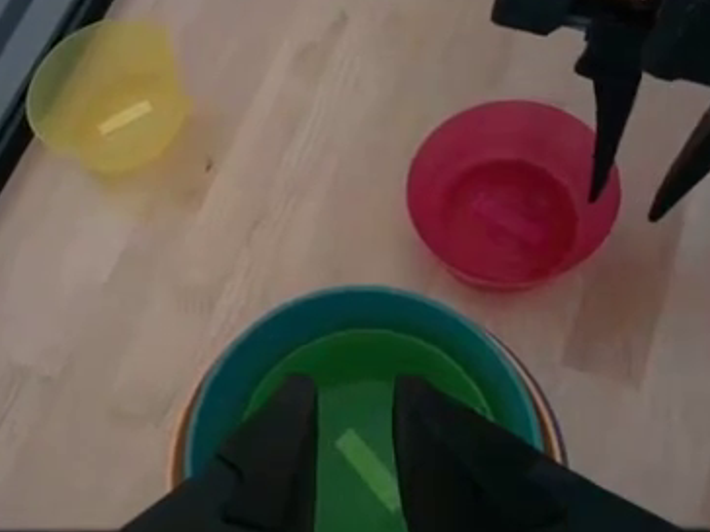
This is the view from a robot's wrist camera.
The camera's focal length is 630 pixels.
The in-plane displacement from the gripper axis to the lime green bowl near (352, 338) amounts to 13 mm to the right and 71 mm down.
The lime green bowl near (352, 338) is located 203 mm from the end effector's fingertips.
